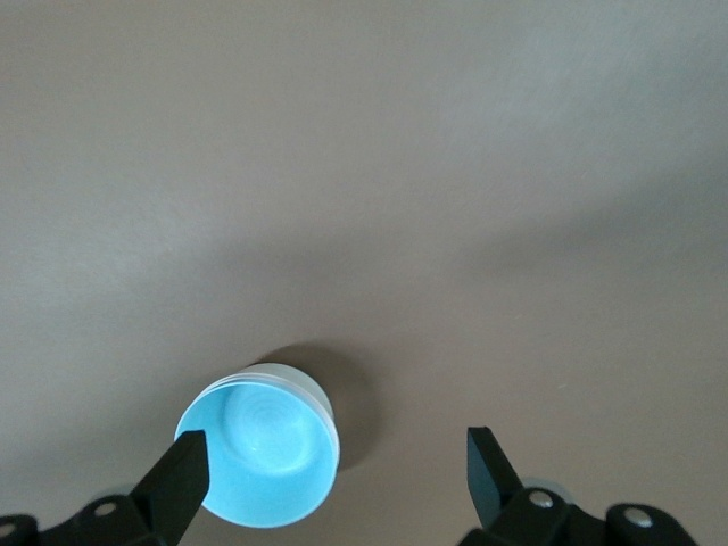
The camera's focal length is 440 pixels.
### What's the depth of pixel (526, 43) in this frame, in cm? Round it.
It's about 29 centimeters away.

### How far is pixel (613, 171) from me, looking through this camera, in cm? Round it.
It's roughly 31 centimeters from the lens.

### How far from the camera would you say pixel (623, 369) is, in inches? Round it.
I'd say 13 inches.

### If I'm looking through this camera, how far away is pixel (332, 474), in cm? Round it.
32 centimeters, roughly.

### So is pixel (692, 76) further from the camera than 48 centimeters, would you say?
no

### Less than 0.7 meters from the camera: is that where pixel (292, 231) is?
yes

